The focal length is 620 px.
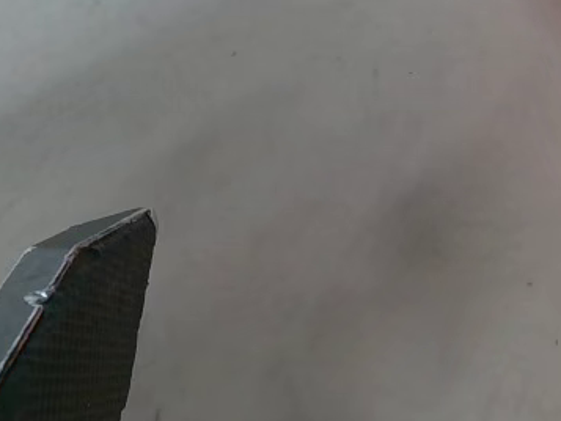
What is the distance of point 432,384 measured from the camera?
13.1 cm

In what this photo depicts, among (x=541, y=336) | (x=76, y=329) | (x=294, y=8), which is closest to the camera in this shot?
(x=76, y=329)

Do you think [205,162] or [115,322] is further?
[205,162]

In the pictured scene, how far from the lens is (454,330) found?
5.40 inches

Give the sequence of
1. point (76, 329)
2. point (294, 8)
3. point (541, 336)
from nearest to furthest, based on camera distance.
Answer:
point (76, 329), point (541, 336), point (294, 8)

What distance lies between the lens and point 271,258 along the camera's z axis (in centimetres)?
14.4

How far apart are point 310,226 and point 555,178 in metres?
0.068

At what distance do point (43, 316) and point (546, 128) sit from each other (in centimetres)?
14.6

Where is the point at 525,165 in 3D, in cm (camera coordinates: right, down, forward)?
(6.6, -1.2, 16.2)

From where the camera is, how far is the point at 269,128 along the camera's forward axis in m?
0.163

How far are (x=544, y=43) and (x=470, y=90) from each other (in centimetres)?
3.6

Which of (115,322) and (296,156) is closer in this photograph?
(115,322)

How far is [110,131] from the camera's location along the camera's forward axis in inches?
6.29

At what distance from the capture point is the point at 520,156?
0.536 feet

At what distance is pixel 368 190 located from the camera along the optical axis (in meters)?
0.155

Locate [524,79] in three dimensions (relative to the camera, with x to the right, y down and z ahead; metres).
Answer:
(0.073, -0.039, 0.178)

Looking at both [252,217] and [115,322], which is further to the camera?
[252,217]

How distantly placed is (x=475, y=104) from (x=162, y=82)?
8.8 cm

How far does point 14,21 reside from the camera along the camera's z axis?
0.179 m

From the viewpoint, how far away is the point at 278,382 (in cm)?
12.9

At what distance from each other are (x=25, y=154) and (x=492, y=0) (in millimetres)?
149

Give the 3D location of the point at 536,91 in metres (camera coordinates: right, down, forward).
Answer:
(0.076, -0.035, 0.176)

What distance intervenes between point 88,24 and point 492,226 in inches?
4.97
